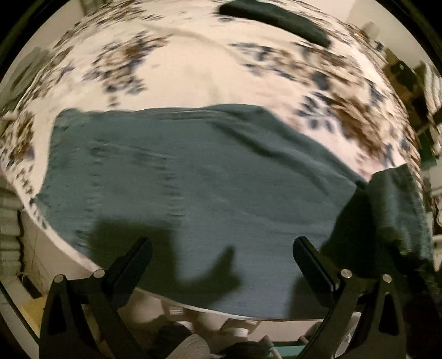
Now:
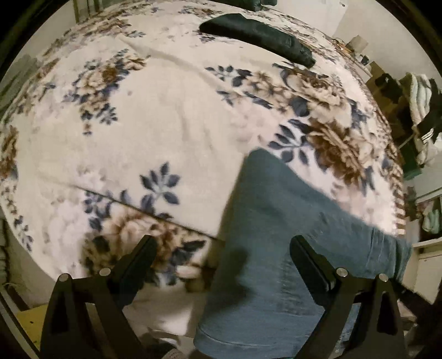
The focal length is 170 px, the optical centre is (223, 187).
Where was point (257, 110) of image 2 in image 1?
[281, 82]
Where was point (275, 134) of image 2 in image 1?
[300, 104]
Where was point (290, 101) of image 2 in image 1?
[312, 76]
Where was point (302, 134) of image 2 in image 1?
[325, 106]
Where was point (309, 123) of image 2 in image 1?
[331, 97]
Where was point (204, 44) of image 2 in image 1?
[224, 24]
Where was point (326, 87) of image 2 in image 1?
[344, 66]
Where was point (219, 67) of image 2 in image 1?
[241, 43]
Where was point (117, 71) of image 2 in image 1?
[139, 49]
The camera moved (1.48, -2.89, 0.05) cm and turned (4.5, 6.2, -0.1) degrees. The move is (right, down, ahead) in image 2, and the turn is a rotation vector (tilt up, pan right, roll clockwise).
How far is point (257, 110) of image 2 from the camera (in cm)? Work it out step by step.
In image 1: (281, 82)
Lens distortion: too large to triangulate
Depth by eye ≈ 22.7 cm
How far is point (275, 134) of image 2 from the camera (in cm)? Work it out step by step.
In image 1: (300, 104)
Lens distortion: too large to triangulate
Depth by eye ≈ 22.5 cm
